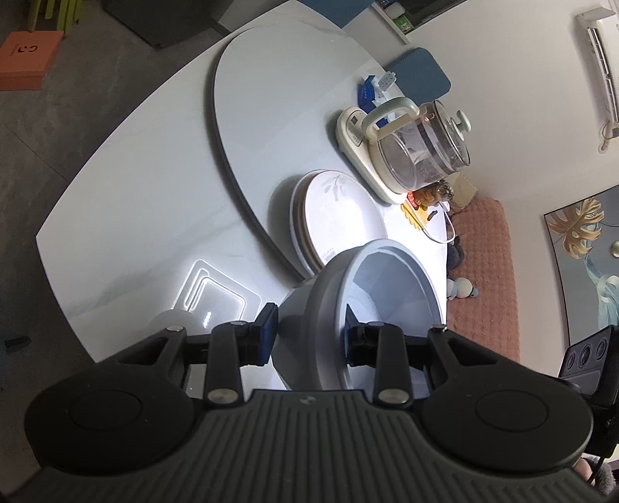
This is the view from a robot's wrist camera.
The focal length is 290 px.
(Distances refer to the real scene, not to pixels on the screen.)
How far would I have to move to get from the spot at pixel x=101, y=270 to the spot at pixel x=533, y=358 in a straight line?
216.6 cm
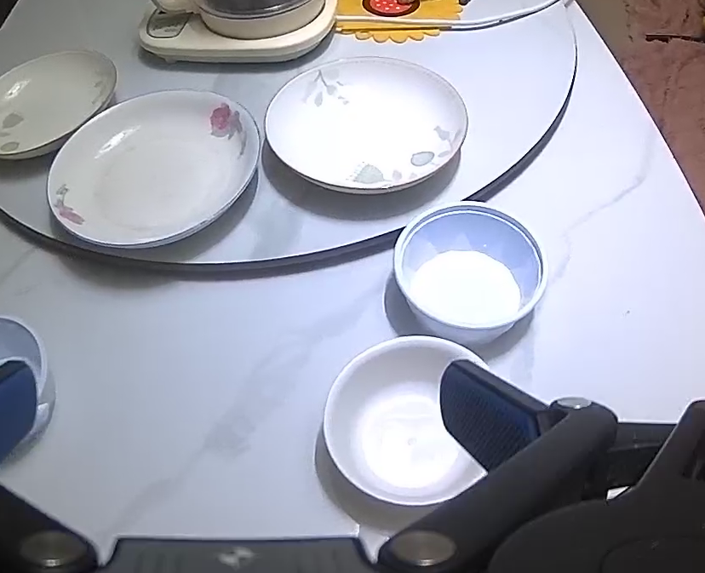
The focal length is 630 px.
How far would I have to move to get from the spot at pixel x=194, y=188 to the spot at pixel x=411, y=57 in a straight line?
29.3 cm
